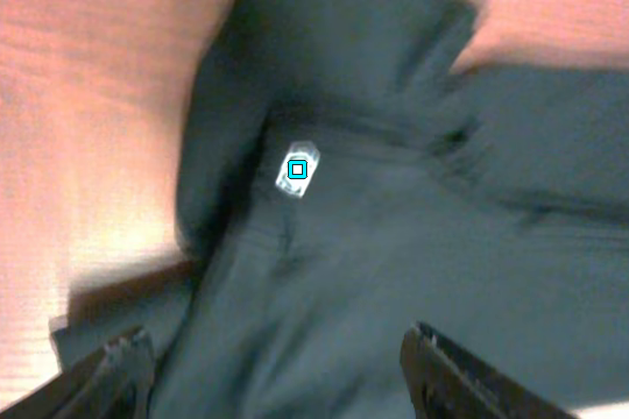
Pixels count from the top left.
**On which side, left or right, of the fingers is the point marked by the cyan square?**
right

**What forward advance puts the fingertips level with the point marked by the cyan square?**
15.8 cm

